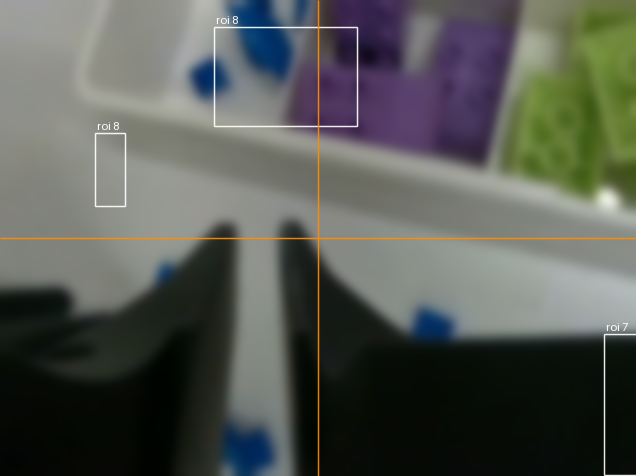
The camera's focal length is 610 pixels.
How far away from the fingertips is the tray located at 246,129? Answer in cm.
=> 8.9 cm.
